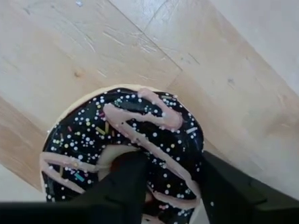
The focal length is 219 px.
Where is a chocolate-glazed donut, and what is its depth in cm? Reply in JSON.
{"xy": [119, 144], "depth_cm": 10.1}
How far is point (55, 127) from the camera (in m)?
0.107
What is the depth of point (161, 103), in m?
0.099
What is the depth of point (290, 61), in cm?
15.3
